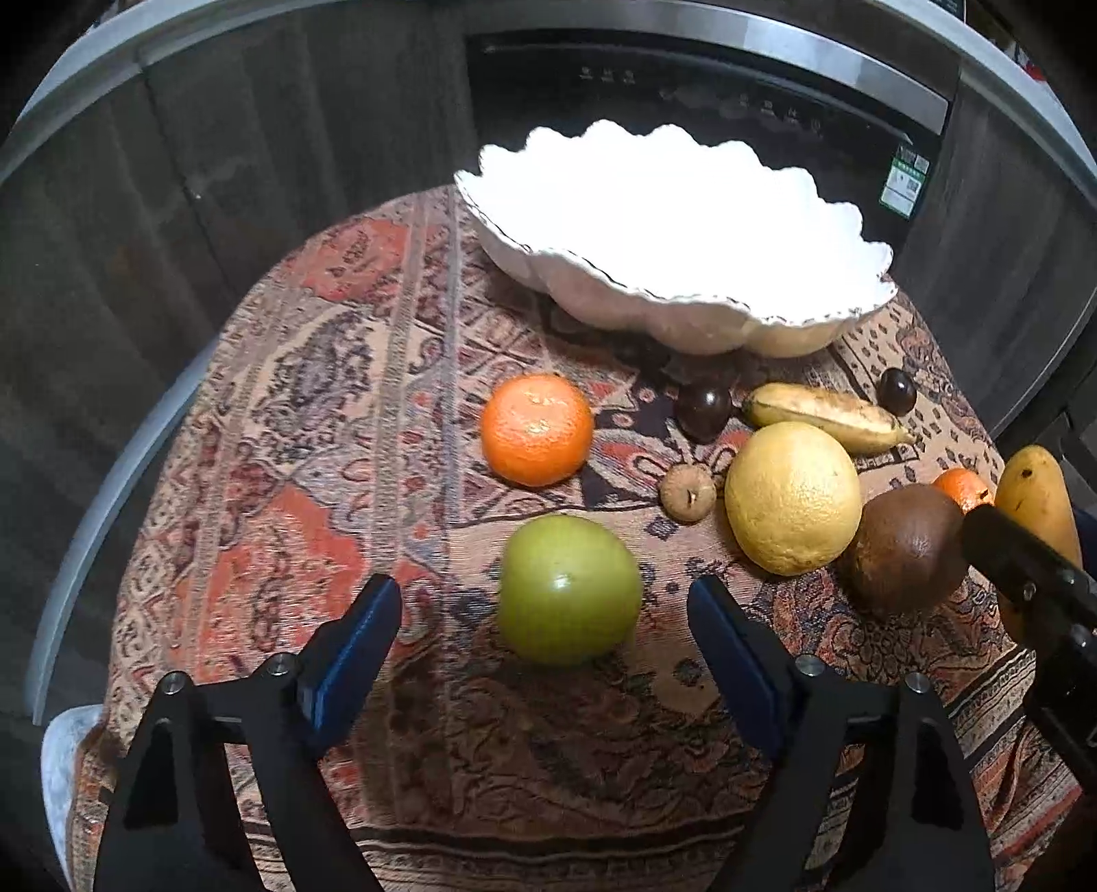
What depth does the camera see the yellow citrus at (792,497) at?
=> It's 5 inches away.
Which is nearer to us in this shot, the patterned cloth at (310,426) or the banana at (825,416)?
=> I'd say the banana.
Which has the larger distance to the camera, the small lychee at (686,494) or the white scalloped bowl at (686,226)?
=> The white scalloped bowl.
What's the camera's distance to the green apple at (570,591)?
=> Looks like 4 inches.
